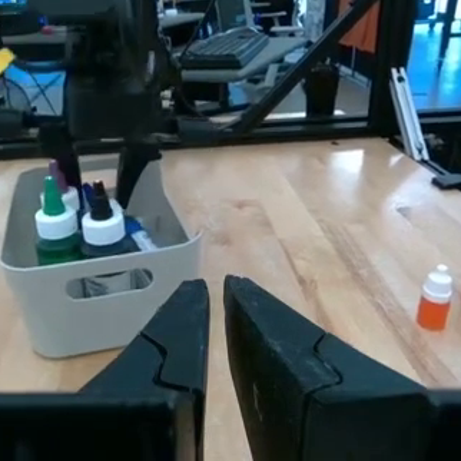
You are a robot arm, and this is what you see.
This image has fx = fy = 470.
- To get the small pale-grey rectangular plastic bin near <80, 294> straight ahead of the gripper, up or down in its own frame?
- Down.
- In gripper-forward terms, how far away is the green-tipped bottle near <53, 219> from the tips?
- ~18.3 cm.
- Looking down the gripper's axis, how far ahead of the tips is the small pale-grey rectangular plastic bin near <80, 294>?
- ~17.1 cm.
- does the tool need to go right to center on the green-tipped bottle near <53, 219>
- No.
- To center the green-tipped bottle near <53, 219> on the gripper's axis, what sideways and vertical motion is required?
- 8.4 cm left; 5.4 cm down.
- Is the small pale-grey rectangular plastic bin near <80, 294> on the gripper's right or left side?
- Left.
